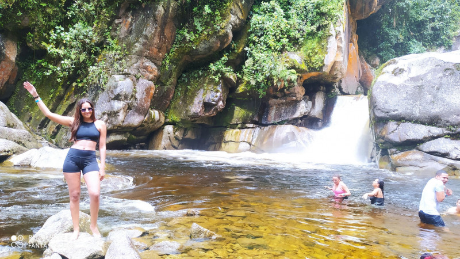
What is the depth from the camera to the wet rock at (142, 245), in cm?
342.6
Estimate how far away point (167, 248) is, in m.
3.342
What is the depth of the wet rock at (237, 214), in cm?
494.5
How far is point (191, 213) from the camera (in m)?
4.703
